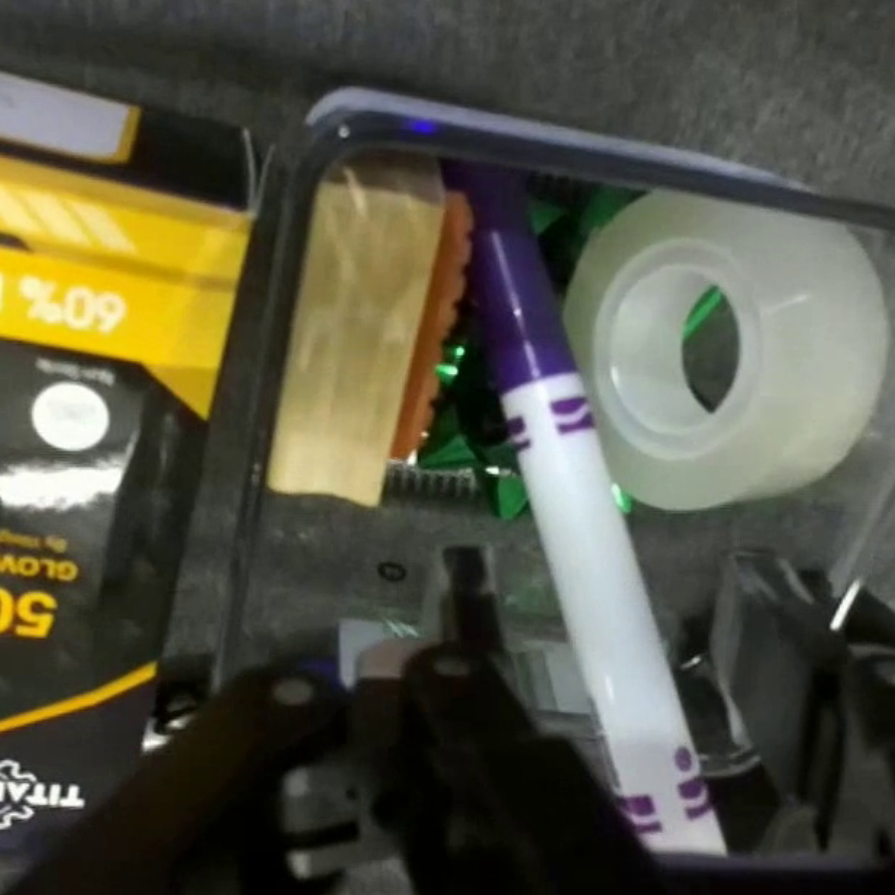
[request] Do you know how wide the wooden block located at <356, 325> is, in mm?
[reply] 19 millimetres.
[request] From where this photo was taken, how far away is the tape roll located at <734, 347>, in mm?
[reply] 178 millimetres.
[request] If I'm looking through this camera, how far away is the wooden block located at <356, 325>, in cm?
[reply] 16.3 centimetres.
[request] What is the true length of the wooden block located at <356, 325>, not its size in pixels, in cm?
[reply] 5.4 centimetres.
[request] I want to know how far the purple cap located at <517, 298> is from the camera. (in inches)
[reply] 7.2 inches.
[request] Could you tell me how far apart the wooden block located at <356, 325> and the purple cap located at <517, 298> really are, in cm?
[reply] 3.4 centimetres.
